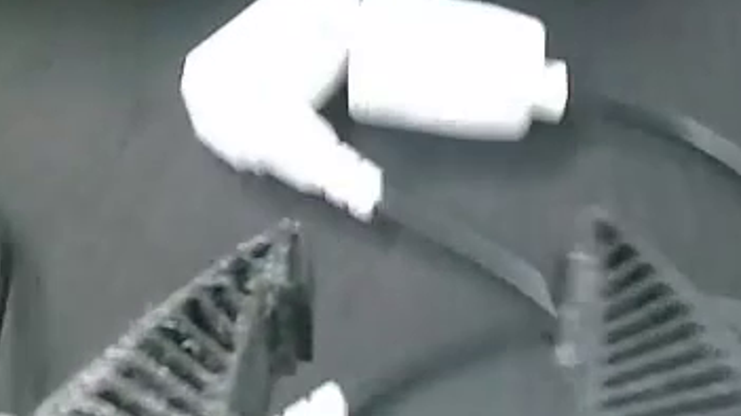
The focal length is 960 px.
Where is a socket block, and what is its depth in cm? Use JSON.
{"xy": [448, 87], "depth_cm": 25.1}
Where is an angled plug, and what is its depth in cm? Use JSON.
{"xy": [260, 106], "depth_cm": 24.8}
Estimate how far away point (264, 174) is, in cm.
26.1
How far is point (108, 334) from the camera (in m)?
0.240
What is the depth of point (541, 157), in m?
0.255
